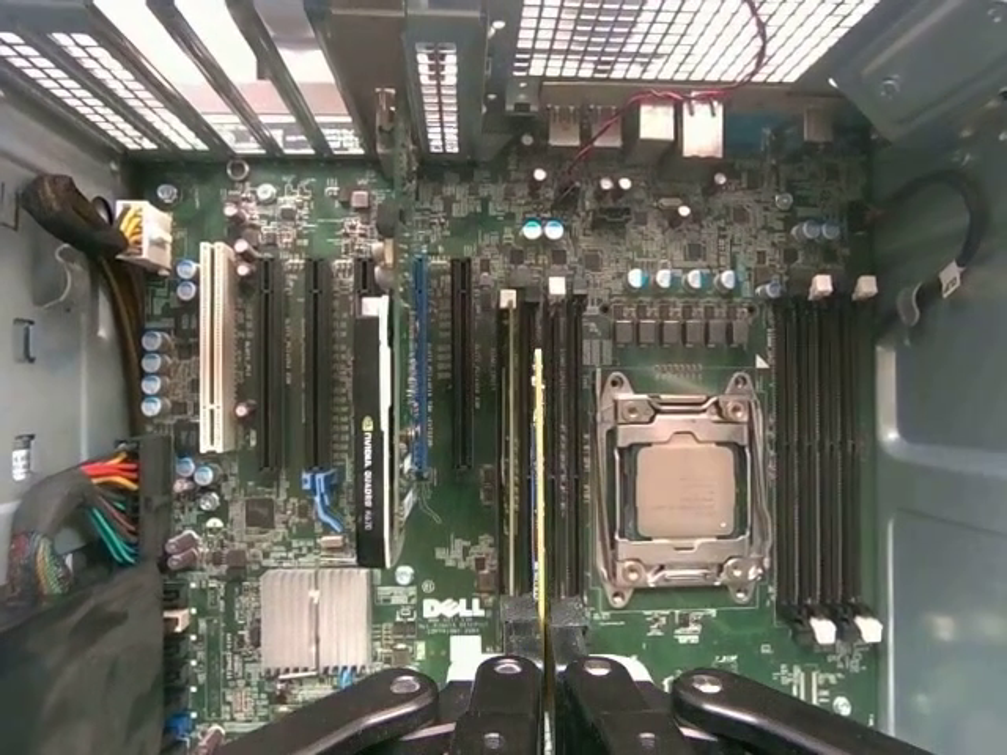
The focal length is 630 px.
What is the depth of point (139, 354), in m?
0.261
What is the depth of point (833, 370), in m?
0.279
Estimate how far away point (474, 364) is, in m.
0.271
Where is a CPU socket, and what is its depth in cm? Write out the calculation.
Pixel: (680, 504)
Edges: (677, 396), (684, 586)
Span in the image = √((684 - 677)² + (586 - 396)²) = 190 px
Physical span ≈ 8.3 cm
Depth = focal length × physical span / span in the image = 630 × 8.3 / 190 = 27.5 cm
